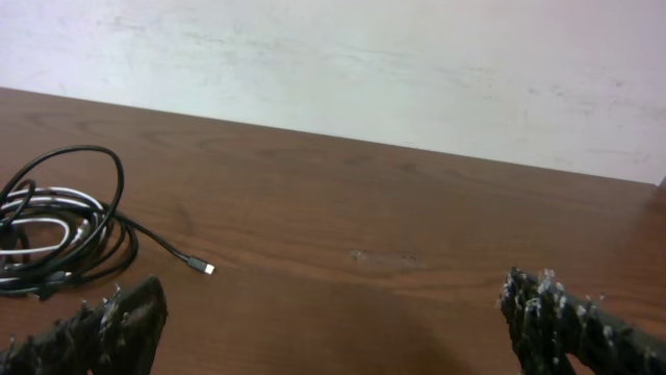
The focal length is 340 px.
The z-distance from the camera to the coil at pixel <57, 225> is thirty-four centimetres.
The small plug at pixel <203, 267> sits thirty-two centimetres from the camera.
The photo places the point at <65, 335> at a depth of six centimetres.
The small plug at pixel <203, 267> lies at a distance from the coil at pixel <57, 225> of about sixteen centimetres.
